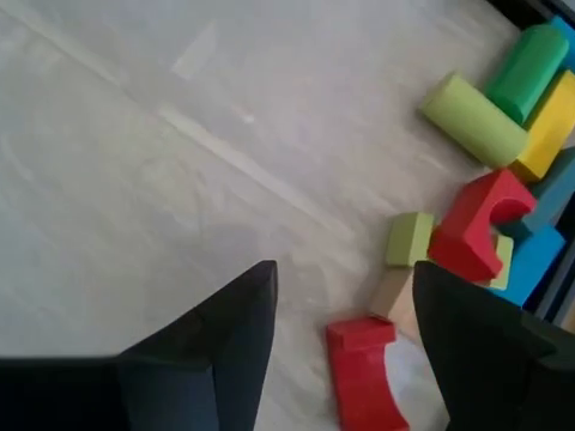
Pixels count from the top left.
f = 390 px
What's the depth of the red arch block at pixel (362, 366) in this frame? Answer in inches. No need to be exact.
8in, roughly.
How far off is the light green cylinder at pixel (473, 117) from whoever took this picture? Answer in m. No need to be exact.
Around 0.22m.
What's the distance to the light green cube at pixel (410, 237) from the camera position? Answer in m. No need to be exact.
Close to 0.21m.
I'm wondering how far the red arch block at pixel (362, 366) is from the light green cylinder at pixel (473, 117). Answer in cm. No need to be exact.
Looks like 16cm.
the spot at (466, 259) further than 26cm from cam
No.
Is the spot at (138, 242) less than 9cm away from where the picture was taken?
No.
